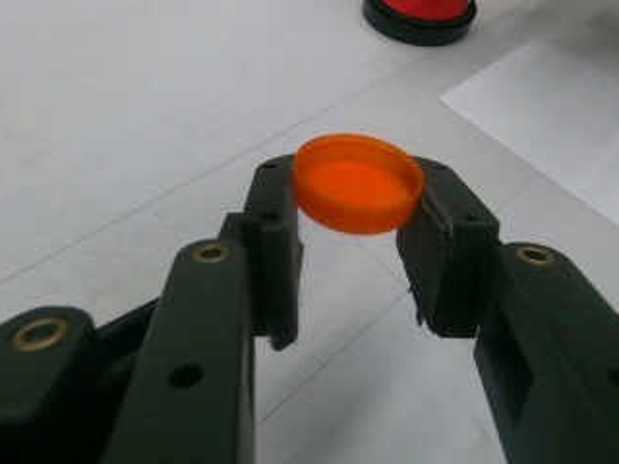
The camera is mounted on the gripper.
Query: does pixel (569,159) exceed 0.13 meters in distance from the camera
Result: Yes.
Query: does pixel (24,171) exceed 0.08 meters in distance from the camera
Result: Yes.
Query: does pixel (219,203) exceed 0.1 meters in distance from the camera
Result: Yes.
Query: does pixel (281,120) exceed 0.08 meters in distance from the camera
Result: Yes.
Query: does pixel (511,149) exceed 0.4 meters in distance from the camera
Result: No.
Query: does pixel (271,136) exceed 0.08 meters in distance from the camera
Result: Yes.
